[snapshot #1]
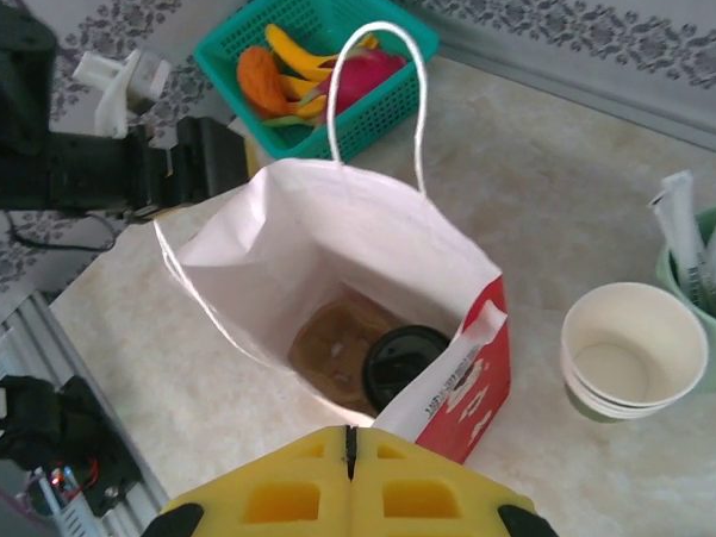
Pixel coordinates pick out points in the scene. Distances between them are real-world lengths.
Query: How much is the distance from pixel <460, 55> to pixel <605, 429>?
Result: 56.2 cm
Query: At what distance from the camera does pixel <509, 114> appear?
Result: 63.9 cm
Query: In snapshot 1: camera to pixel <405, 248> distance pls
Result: 35.6 cm
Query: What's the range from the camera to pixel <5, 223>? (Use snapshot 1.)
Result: 69.2 cm
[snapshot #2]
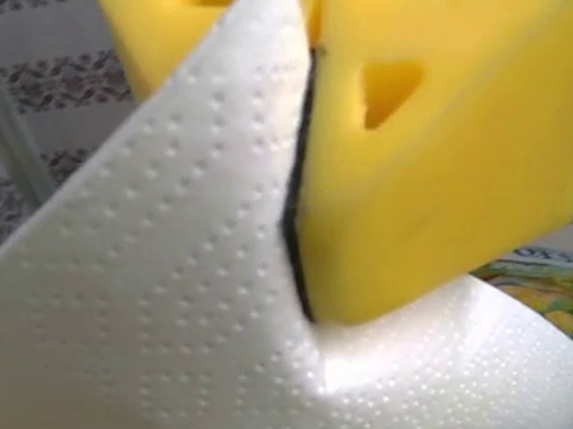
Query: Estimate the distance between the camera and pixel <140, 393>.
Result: 7.5 cm
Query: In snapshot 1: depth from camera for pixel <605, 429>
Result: 43.7 cm
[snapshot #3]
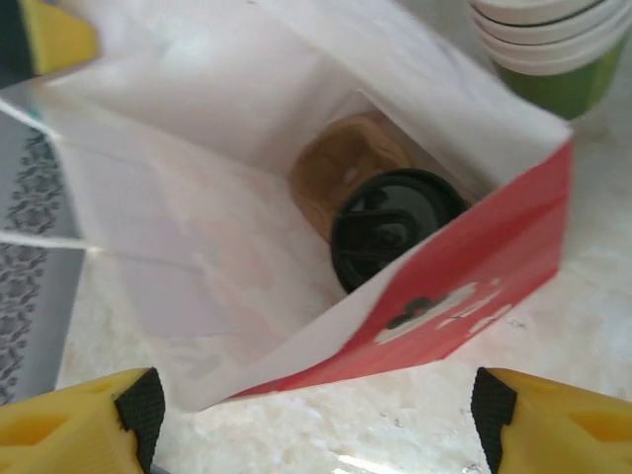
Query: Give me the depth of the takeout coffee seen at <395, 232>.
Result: 22.1 cm
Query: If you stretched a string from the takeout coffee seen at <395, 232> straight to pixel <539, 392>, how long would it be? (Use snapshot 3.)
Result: 15.0 cm
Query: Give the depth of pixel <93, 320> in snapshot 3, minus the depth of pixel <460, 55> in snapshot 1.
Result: -11.6 cm
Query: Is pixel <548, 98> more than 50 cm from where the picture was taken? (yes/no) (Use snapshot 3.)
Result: No
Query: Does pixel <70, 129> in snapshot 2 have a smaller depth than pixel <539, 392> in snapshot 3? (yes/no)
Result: No
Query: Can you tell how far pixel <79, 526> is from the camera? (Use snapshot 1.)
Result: 55.3 cm
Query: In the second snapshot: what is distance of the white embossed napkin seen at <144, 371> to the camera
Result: 7.2 cm
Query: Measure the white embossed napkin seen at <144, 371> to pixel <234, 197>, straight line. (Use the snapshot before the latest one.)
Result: 2.8 cm
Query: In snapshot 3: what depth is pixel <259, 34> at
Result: 24.2 cm
